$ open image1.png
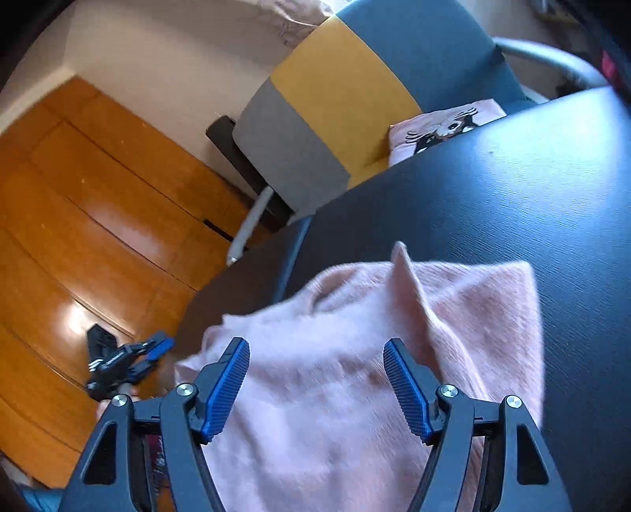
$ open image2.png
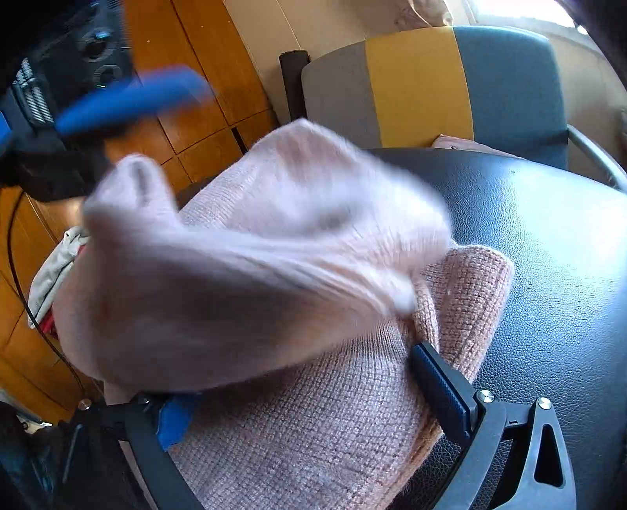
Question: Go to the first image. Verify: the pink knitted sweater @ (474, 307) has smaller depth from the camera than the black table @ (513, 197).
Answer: yes

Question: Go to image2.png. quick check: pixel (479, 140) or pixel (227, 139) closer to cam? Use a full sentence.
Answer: Weighing pixel (479, 140) against pixel (227, 139) for camera distance, the nearer is pixel (479, 140).

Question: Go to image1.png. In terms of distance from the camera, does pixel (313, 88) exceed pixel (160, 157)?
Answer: no

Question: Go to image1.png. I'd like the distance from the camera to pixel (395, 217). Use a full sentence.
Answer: The camera depth at pixel (395, 217) is 0.276 m.

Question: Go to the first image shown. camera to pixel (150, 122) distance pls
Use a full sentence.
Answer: From where the picture was taken, pixel (150, 122) is about 1.097 m away.

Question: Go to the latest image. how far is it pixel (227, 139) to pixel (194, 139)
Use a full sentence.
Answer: Going straight from pixel (227, 139) to pixel (194, 139) covers 0.208 m.

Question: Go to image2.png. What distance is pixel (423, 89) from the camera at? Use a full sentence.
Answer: The distance between the lens and pixel (423, 89) is 0.701 m.

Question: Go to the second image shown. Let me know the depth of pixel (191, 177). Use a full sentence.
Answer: The distance between the lens and pixel (191, 177) is 1.141 m.

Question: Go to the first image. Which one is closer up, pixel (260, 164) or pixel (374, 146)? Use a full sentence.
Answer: Between pixel (260, 164) and pixel (374, 146), the one that comes first in depth is pixel (374, 146).

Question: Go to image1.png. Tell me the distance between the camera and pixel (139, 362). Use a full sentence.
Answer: The distance from the camera to pixel (139, 362) comes out to 0.356 m.

